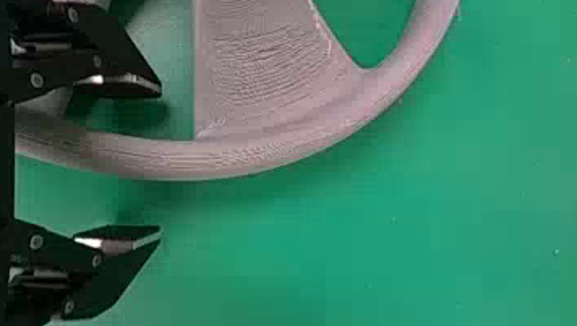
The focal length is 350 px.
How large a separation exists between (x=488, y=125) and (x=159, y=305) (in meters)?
0.254

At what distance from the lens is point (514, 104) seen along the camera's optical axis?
0.863 ft

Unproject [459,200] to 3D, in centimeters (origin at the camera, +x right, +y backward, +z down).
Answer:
(12.4, -24.7, 2.7)

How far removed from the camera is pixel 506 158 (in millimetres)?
260

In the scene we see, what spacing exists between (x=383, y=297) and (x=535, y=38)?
0.781 ft

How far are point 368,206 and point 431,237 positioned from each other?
0.181 ft

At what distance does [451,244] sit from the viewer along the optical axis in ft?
0.805

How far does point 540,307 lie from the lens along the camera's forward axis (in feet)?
0.887

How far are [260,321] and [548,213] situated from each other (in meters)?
0.244

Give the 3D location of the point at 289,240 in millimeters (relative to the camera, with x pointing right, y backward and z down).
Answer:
(1, -216, 48)

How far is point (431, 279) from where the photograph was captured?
241 mm

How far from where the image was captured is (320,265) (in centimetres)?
22.0

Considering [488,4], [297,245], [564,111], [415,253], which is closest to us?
[297,245]

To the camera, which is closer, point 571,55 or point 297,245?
point 297,245

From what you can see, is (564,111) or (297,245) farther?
(564,111)

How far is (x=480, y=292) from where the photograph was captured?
0.829 ft

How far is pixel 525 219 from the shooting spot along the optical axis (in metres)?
0.265

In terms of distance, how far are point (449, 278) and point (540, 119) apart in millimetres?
150

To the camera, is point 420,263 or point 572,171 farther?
point 572,171

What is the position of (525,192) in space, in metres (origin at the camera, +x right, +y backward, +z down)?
(0.188, -0.265, 0.023)

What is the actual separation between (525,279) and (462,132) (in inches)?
5.17

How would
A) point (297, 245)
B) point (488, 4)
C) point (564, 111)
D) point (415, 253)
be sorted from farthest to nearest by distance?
point (564, 111)
point (488, 4)
point (415, 253)
point (297, 245)

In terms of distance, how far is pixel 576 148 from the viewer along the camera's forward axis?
0.282 metres
